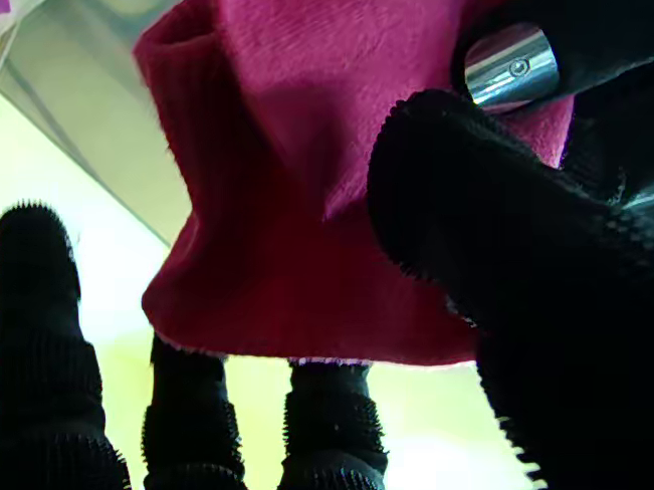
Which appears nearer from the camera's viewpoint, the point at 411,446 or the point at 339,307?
the point at 339,307

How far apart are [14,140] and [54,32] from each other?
14.6 centimetres

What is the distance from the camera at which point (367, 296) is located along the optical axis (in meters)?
0.102

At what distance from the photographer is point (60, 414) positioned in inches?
3.46

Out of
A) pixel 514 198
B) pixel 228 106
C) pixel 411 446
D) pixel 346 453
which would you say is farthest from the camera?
pixel 411 446

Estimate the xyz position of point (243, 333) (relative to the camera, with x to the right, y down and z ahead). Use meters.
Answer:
(-0.016, 0.016, 0.102)

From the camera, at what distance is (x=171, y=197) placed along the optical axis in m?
0.681

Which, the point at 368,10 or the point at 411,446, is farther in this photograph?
the point at 411,446

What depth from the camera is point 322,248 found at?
0.333 feet

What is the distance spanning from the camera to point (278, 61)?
0.293 feet

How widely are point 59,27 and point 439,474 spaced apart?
80.8 cm

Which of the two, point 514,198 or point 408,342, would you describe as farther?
point 408,342

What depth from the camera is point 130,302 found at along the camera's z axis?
618 millimetres

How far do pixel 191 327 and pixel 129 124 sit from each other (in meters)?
0.612

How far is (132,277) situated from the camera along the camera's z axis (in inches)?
24.65

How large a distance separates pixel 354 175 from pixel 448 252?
30 millimetres

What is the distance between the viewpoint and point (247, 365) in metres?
0.699

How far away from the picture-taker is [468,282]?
0.073 meters

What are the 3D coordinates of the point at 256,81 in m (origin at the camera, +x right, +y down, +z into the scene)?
(-0.011, -0.026, 0.088)

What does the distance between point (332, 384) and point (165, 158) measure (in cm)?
61.6

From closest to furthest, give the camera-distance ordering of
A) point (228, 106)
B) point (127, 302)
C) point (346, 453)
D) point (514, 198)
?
point (514, 198) → point (228, 106) → point (346, 453) → point (127, 302)

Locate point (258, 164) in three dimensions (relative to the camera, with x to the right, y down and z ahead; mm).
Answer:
(-12, -14, 97)
